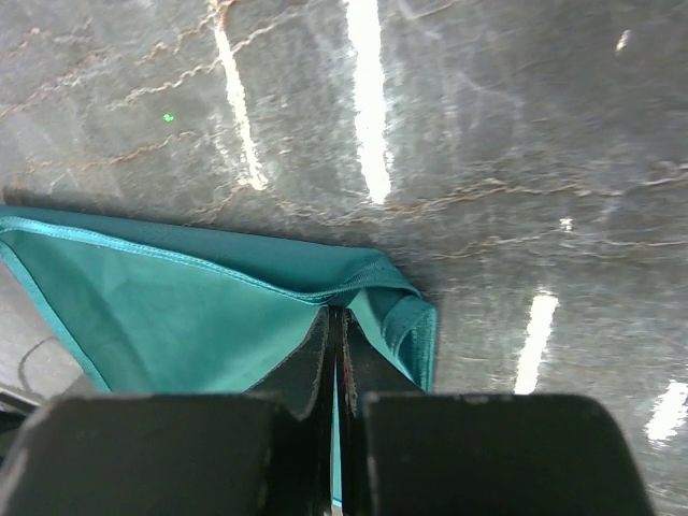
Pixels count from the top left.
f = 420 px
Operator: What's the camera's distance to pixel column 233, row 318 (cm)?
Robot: 19.8 cm
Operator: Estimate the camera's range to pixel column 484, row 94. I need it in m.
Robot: 0.103 m
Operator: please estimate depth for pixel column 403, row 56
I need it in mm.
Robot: 105 mm
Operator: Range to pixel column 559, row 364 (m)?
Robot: 0.148 m
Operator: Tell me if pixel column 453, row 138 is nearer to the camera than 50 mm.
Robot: no
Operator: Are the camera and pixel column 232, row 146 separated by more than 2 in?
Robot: yes
